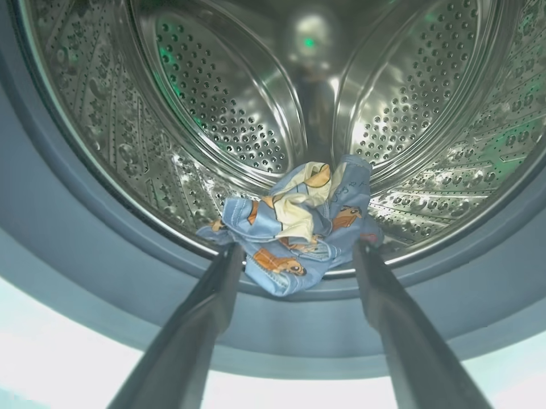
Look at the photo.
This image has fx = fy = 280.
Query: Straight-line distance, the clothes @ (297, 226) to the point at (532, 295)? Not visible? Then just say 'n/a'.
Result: 16.6 cm
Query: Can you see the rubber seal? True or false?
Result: true
